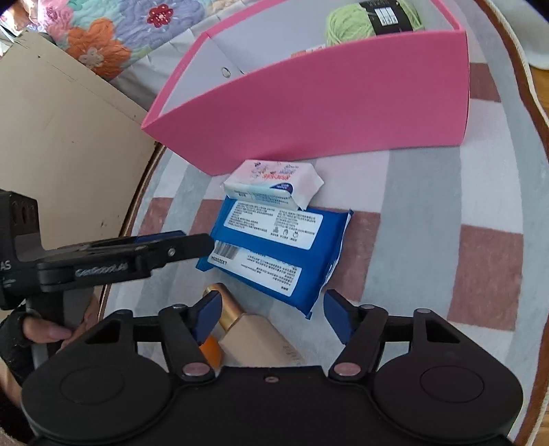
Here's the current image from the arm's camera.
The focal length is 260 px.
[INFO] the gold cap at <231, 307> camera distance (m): 0.192
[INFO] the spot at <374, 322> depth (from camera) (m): 0.082
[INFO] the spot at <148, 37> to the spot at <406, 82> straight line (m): 0.433
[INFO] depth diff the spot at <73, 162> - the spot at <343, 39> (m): 0.107
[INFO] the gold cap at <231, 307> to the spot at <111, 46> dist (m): 0.491
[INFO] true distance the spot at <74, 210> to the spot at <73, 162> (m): 0.078
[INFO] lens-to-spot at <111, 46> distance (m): 0.294
